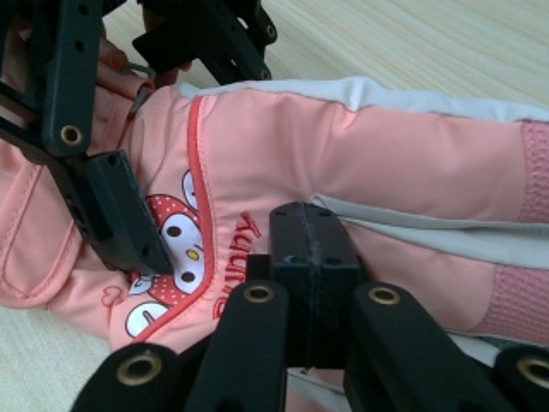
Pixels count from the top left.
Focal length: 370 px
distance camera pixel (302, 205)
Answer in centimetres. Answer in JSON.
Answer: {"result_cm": 9.5}
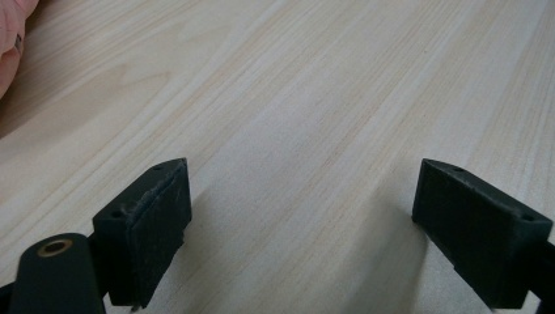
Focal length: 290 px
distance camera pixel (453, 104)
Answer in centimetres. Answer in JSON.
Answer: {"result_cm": 12.8}
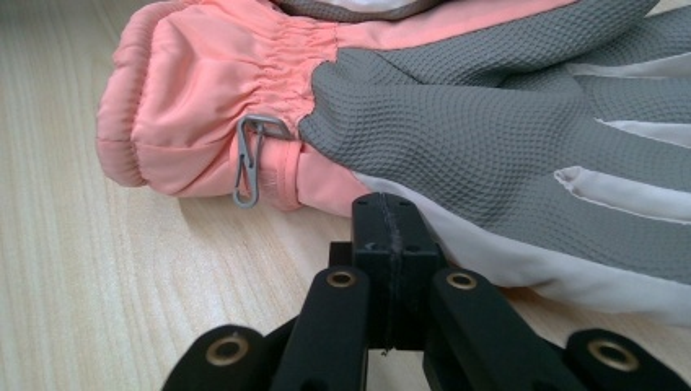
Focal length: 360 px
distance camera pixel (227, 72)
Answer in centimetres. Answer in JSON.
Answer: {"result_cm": 10.0}
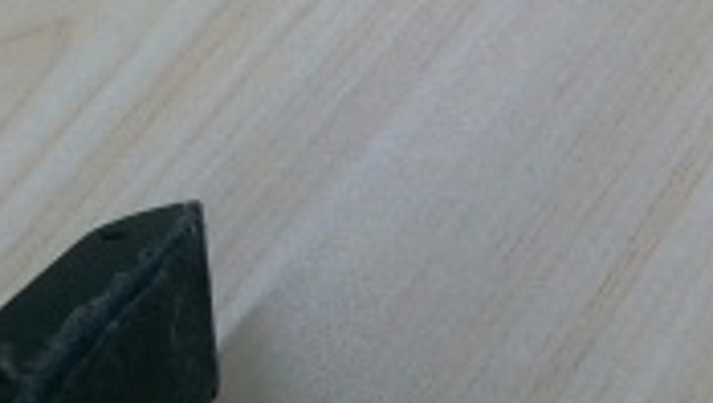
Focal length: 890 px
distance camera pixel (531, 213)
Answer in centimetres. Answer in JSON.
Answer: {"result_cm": 11.2}
